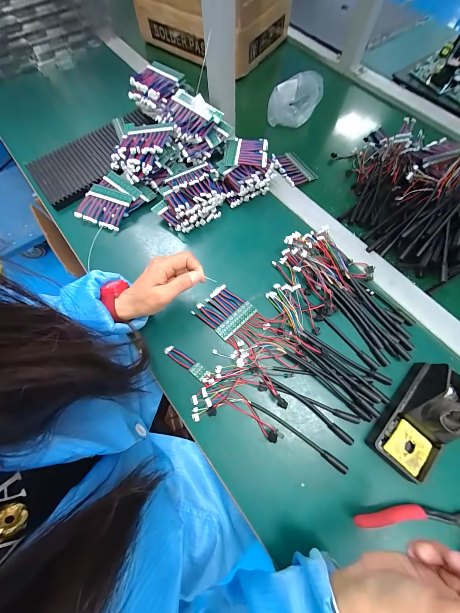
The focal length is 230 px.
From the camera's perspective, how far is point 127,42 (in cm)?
71.8

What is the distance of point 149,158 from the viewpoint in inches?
17.54

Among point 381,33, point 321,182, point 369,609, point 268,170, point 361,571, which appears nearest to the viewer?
point 369,609

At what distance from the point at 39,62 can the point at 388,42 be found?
110.1 centimetres

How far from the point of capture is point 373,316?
39.0 cm

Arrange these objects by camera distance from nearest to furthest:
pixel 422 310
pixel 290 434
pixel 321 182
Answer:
pixel 290 434, pixel 422 310, pixel 321 182

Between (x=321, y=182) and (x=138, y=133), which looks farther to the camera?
(x=321, y=182)

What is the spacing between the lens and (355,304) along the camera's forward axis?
1.305ft

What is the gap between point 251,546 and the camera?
15.01 inches

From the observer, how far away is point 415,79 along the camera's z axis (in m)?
0.64

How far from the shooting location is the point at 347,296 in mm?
402

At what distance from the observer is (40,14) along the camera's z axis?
0.61m

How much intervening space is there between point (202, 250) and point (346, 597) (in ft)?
1.57

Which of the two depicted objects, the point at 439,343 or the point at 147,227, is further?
the point at 147,227

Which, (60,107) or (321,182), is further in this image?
(60,107)

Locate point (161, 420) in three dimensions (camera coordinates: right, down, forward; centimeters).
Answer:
(-14.1, 23.4, 47.8)

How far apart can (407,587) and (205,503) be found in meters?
0.28

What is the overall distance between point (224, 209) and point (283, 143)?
0.36m

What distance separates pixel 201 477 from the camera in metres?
0.40

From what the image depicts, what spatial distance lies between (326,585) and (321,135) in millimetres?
1118

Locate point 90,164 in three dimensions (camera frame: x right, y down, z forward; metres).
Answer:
(-0.313, -0.320, 0.523)

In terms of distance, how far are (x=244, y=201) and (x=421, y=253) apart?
338 mm

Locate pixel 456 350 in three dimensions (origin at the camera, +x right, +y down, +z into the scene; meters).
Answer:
(0.357, 0.069, 0.367)
